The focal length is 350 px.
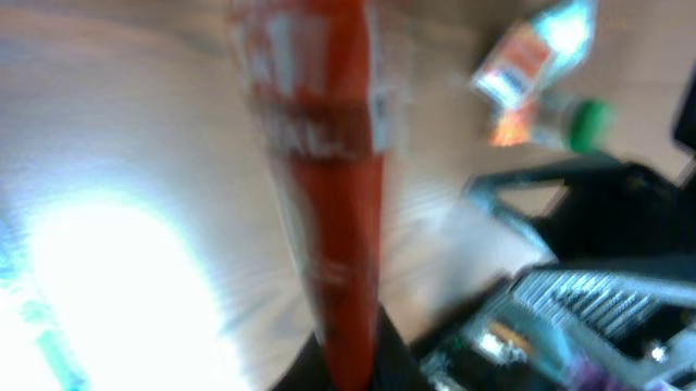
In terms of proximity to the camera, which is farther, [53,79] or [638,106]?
[638,106]

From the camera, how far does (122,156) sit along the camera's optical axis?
18.2cm

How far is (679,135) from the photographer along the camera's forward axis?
16.1 centimetres

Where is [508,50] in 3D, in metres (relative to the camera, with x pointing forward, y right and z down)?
(0.349, 0.157, -0.145)

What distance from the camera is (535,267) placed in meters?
0.129

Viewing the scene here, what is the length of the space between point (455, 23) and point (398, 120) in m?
0.108

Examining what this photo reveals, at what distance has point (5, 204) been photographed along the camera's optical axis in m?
0.158

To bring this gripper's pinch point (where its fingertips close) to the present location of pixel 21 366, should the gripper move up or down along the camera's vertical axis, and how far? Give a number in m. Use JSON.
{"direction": "down", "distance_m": 0.051}

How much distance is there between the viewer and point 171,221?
0.690 feet

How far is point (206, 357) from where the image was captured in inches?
10.21

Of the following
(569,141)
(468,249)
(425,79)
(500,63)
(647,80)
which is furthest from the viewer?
(647,80)

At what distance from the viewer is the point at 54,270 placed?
0.178m

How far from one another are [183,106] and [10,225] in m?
0.096

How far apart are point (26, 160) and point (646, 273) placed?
10.06 inches

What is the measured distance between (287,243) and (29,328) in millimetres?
154

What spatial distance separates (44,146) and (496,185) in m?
0.214

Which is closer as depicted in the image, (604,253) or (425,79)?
(604,253)

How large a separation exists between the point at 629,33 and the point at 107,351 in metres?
0.952

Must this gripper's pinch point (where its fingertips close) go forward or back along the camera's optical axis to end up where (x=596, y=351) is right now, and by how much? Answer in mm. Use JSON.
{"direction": "forward", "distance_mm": 44}

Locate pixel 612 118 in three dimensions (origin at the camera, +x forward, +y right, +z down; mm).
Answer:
(773, 580, -170)

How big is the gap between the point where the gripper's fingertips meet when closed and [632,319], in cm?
11.8

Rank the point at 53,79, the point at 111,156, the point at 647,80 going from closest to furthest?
the point at 53,79
the point at 111,156
the point at 647,80

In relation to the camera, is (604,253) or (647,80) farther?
(647,80)

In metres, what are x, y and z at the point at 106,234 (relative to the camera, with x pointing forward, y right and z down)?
(0.189, -0.132, 0.021)

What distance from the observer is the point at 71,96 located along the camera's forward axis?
0.160 meters

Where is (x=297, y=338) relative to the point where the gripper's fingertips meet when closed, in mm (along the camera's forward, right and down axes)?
(226, -47, 96)

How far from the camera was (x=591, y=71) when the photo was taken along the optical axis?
617mm
